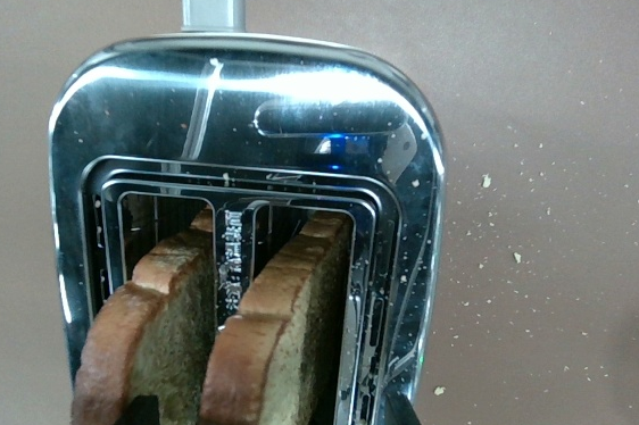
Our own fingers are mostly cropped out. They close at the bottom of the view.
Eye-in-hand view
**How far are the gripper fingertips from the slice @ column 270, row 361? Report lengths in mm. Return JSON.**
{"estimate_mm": 35}

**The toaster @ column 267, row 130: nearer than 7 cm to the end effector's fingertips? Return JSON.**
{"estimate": false}

